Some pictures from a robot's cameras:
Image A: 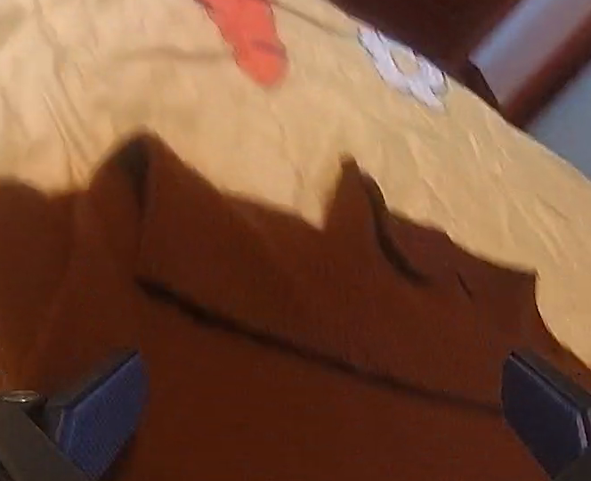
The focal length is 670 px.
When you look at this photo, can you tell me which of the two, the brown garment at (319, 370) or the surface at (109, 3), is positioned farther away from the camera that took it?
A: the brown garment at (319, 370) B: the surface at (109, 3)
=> B
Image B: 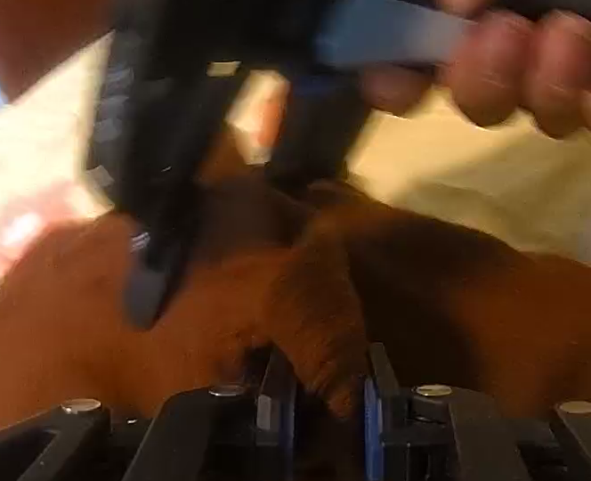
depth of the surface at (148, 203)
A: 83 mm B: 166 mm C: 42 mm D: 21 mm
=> B
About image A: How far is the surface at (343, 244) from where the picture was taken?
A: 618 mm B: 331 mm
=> B
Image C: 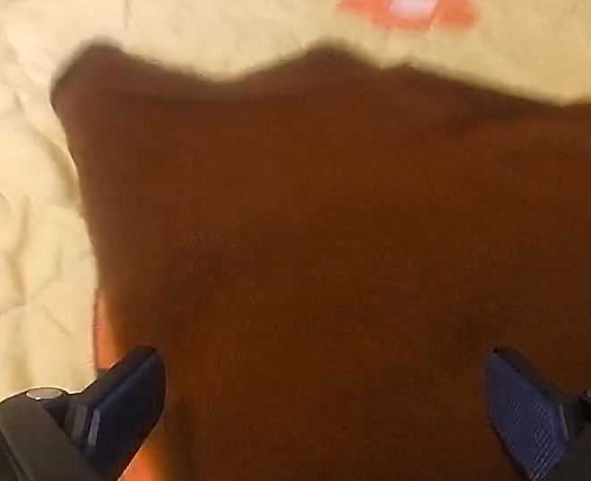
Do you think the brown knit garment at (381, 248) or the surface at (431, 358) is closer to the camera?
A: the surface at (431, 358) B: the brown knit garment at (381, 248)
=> A
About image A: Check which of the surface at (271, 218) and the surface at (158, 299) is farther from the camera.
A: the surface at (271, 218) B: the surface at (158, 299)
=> A
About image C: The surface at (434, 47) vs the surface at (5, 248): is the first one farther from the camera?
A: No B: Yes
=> B
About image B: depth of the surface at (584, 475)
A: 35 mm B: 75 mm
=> B
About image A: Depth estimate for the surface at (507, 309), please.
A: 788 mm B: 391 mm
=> B
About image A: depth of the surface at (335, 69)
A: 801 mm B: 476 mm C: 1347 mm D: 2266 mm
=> B
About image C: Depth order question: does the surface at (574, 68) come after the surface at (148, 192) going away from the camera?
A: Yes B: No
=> A
